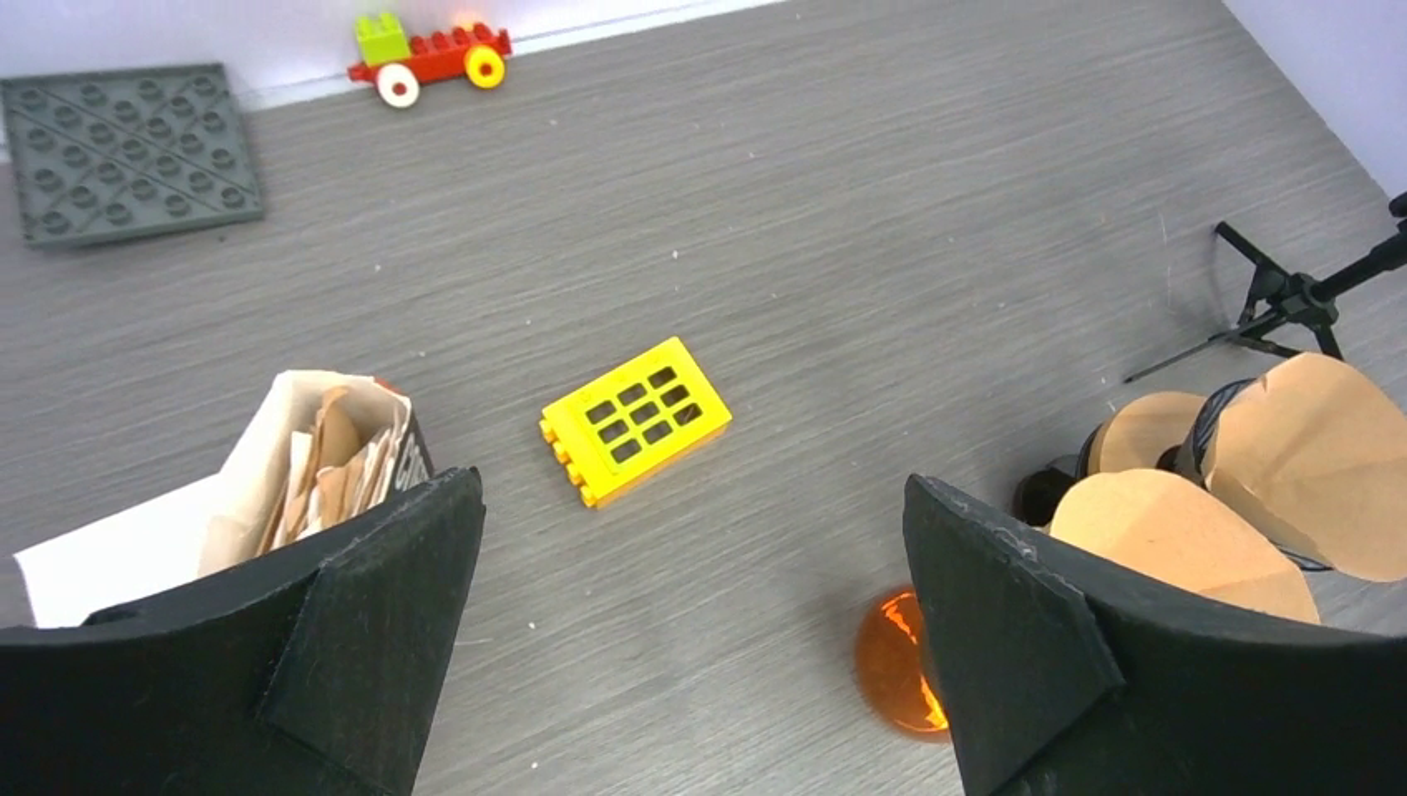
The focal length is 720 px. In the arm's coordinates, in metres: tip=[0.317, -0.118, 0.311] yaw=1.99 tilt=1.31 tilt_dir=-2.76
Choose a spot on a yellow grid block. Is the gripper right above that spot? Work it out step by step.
Yellow grid block: at (647, 413)
Where the gripper would land: (637, 644)
Gap right in the image ≈ 0.001 m
Gap up in the image ≈ 0.130 m
Image right, in the arm's axes = (cos(yaw), sin(yaw)) = (cos(1.99), sin(1.99)) = (-0.407, 0.913)
Image up, in the arm's axes = (-sin(yaw), cos(yaw)) = (-0.913, -0.407)
Move = gap right × image right + gap up × image up = 0.001 × (-0.407, 0.913) + 0.130 × (-0.913, -0.407) = (-0.119, -0.052) m
Goal = tip + move = (0.317, -0.118) + (-0.119, -0.052) = (0.198, -0.170) m
Distance to move = √((-0.119)² + (-0.052)²) = 0.130 m
Lined up (within 0.02 m)? 0.130 ≥ 0.02, so no
